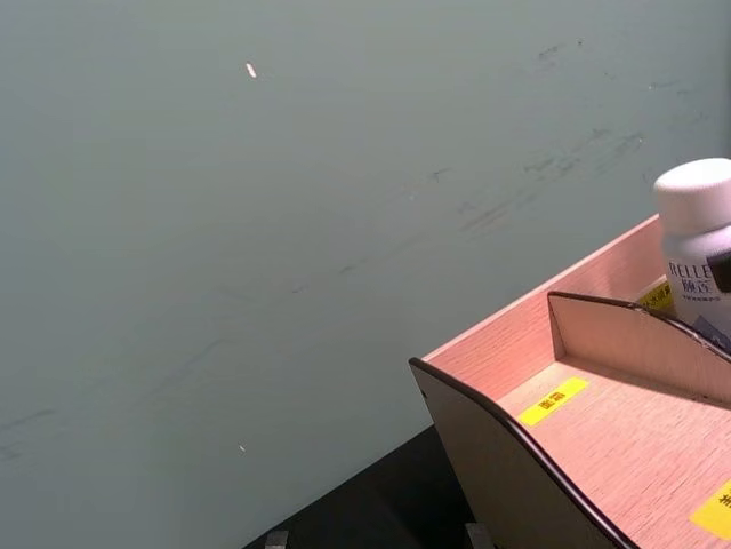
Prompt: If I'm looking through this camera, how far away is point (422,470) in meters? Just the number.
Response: 0.389

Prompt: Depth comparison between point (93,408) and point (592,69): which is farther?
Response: point (592,69)

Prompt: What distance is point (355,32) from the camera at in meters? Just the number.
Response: 0.362

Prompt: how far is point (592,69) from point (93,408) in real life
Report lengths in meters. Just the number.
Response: 0.542

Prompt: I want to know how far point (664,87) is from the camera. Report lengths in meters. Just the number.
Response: 0.473

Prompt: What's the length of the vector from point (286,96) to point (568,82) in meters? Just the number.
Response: 0.275

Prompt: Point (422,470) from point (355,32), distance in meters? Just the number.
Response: 0.371

